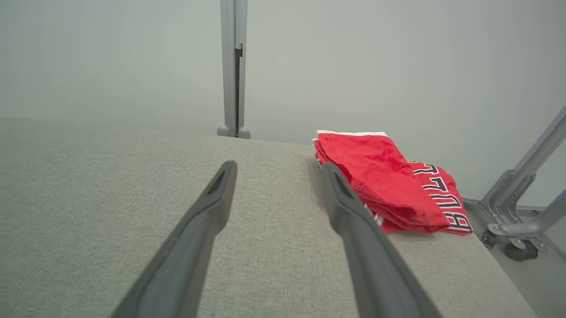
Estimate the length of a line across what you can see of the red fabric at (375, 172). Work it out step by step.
Physical size: about 18.2 cm
Endpoints: (340, 134), (430, 232)
Apparent size = sqrt((430 - 340)^2 + (232 - 134)^2) = 133 px
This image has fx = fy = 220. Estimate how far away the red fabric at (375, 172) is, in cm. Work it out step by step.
Distance = focal length * physical size / apparent size = 220 * 18.2 / 133 = 30.1 cm
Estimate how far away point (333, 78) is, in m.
0.633
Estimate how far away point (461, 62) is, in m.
0.579
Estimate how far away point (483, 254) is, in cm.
28.1
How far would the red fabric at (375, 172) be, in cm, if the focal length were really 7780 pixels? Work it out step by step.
Distance = focal length * physical size / apparent size = 7780 * 18.2 / 133 = 1064.6 cm
